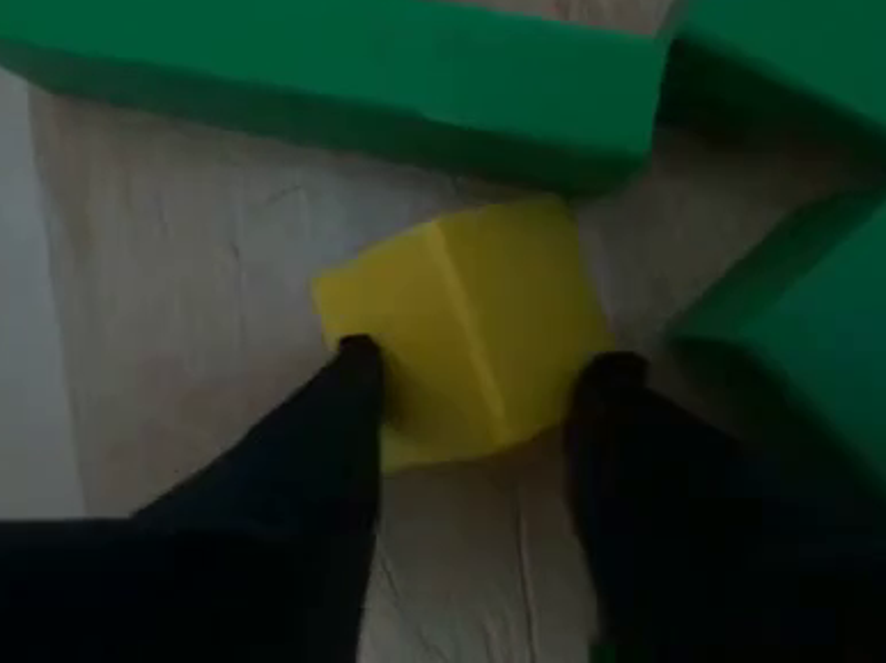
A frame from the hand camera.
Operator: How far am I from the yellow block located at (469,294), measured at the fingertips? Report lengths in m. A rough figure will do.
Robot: The fingertips are 0.02 m from the yellow block located at (469,294).
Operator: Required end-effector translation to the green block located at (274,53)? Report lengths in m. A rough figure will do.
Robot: Head 0.02 m to the left, 0.05 m up and 0.01 m back.
